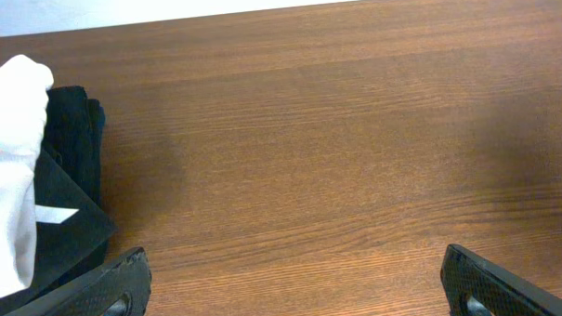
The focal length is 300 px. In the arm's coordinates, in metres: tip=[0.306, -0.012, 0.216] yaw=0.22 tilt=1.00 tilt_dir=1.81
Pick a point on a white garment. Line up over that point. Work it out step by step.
White garment: at (25, 76)
Spot straight below the gripper: (302, 312)
Error right in the picture ~ -0.271 m
Error up in the picture ~ 0.198 m
Picture right, in the arm's axes = (cos(yaw), sin(yaw)) = (cos(0.22), sin(0.22)) = (0.976, 0.218)
Picture up, in the arm's axes = (-sin(yaw), cos(yaw)) = (-0.218, 0.976)
Move = error right * picture right + error up * picture up = -0.271 * (0.976, 0.218) + 0.198 * (-0.218, 0.976) = (-0.308, 0.134) m
New position = tip + move = (0.306, -0.012) + (-0.308, 0.134) = (-0.002, 0.122) m
Length of the move = sqrt((-0.308)**2 + 0.134**2) = 0.336 m
Lined up before the move (within 0.02 m)? 0.336 >= 0.02, so no
